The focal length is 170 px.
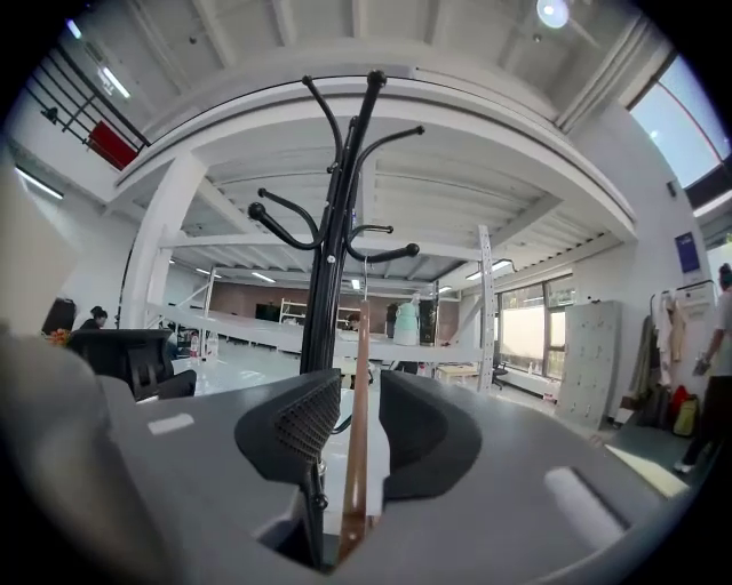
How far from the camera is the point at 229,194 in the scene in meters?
1.72

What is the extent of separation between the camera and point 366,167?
1188mm

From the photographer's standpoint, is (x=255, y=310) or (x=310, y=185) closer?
(x=310, y=185)

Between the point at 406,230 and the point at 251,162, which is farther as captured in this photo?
the point at 406,230

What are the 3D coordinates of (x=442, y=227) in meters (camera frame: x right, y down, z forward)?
(1.090, -0.834, 2.267)

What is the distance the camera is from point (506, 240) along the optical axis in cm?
190.3

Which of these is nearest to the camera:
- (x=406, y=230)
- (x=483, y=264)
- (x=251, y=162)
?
(x=483, y=264)

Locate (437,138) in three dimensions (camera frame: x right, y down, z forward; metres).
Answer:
(0.439, -0.900, 0.814)

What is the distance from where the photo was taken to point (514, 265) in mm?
2393

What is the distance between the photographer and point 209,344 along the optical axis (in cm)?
103.2

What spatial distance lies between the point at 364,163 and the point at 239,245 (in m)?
1.04

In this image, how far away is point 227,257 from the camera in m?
1.01

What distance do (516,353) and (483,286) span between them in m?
4.48

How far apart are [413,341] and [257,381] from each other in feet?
3.66

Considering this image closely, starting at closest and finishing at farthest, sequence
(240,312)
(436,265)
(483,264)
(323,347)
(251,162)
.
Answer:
(323,347), (483,264), (436,265), (251,162), (240,312)

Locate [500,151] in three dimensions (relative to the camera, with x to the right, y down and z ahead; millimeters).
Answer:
(868, -871, 766)

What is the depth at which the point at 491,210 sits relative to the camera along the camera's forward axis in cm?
171.1

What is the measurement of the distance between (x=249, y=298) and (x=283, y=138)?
17.161 feet

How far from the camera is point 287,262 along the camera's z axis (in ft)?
3.43

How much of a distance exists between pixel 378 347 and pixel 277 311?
16.311ft

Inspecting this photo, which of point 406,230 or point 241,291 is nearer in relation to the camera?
point 406,230

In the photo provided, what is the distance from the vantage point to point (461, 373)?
8.243ft

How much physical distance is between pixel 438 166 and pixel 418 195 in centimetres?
43.3
